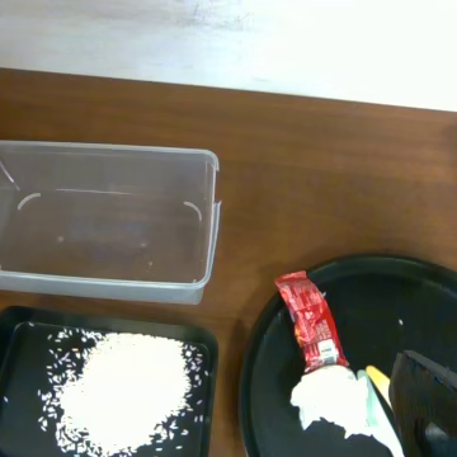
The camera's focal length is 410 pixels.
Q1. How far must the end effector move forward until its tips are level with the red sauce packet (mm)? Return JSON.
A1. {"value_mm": 310}

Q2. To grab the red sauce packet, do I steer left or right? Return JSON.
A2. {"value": "right"}

